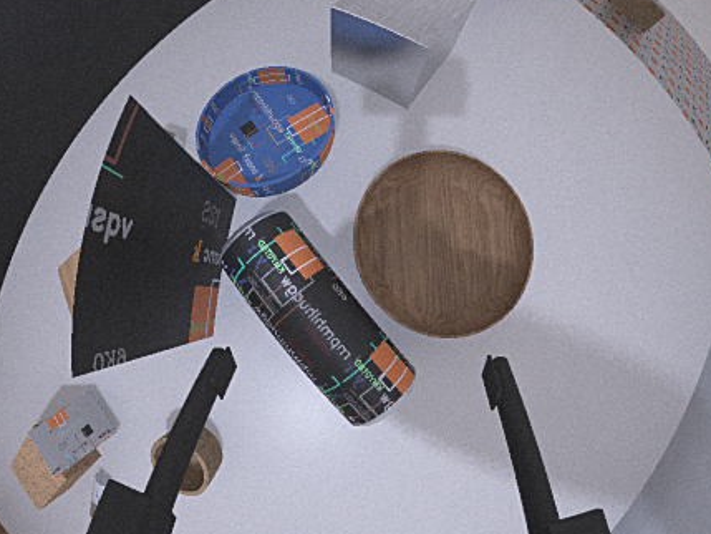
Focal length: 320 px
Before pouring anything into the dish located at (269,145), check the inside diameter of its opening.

98 mm

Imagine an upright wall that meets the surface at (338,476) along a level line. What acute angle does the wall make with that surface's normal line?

0°

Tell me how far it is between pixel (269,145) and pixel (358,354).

164 mm

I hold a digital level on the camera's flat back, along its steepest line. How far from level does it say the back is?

6°

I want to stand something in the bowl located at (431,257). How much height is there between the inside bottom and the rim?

24 mm

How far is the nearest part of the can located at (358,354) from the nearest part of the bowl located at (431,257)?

7 mm

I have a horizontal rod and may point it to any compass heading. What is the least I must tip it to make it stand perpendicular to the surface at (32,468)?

90°

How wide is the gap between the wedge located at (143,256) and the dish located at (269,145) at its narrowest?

4 mm

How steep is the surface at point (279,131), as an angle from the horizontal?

0°

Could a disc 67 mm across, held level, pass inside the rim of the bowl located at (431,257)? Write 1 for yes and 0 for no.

1

